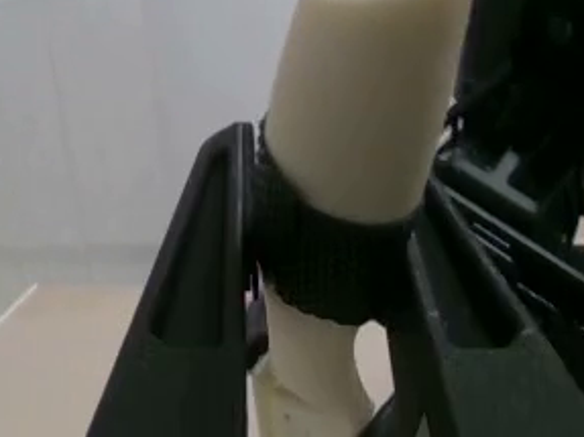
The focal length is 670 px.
Along the viewing direction, how far away is the point at (15, 108)?
a) 1892 millimeters
b) 4057 millimeters
c) 8698 millimeters
d) 883 millimeters
-> d
Along the viewing direction, how far away is the point at (25, 419)?
a) 383 millimeters
b) 651 millimeters
-> b
Along the viewing direction, how far away is the point at (51, 332)?
a) 1151 millimeters
b) 806 millimeters
c) 1644 millimeters
-> b
Along the viewing direction, how far away is the point at (98, 171)?
a) 250 millimeters
b) 116 millimeters
c) 1154 millimeters
d) 537 millimeters
-> c
